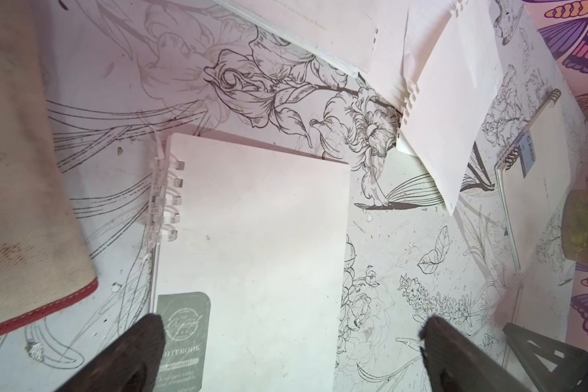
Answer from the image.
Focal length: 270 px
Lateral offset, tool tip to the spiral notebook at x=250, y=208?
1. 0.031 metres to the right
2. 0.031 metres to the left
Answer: 2
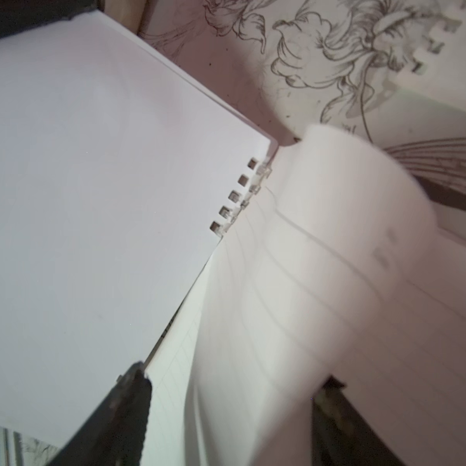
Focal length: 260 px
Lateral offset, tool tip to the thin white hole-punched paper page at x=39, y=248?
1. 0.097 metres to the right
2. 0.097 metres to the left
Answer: 2
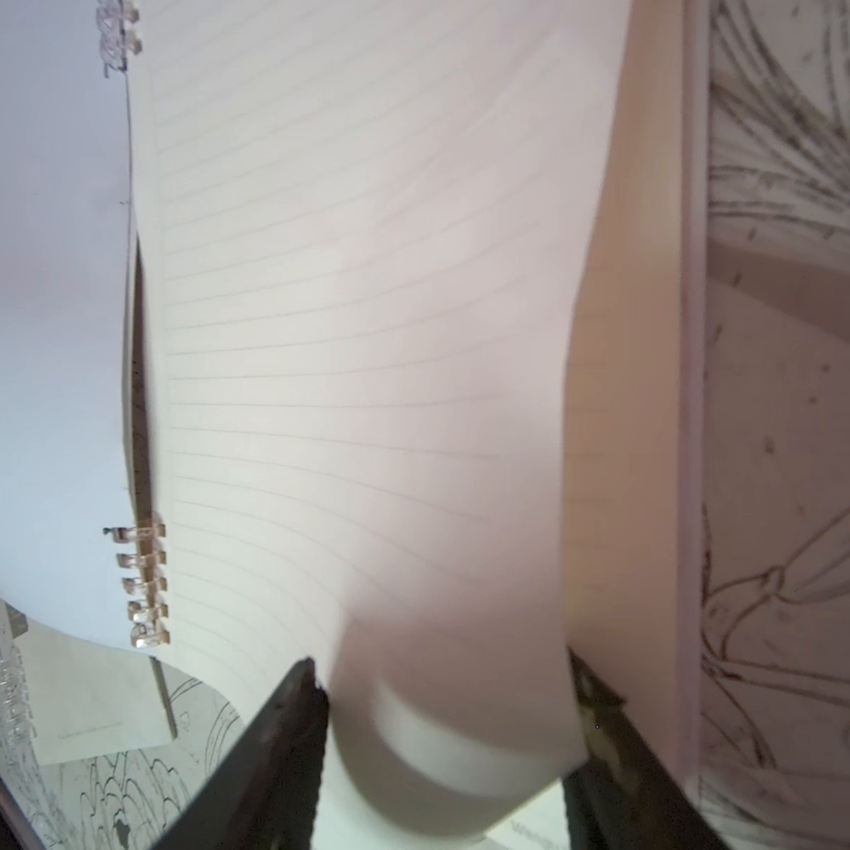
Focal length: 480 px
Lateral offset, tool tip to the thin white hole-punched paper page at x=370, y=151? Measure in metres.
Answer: 0.014 metres to the left
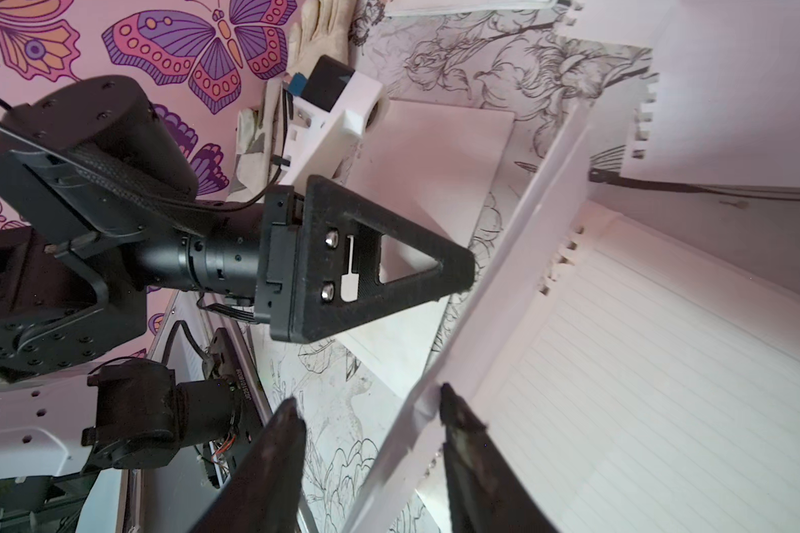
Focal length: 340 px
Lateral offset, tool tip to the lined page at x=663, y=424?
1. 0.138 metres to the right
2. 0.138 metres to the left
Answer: 1
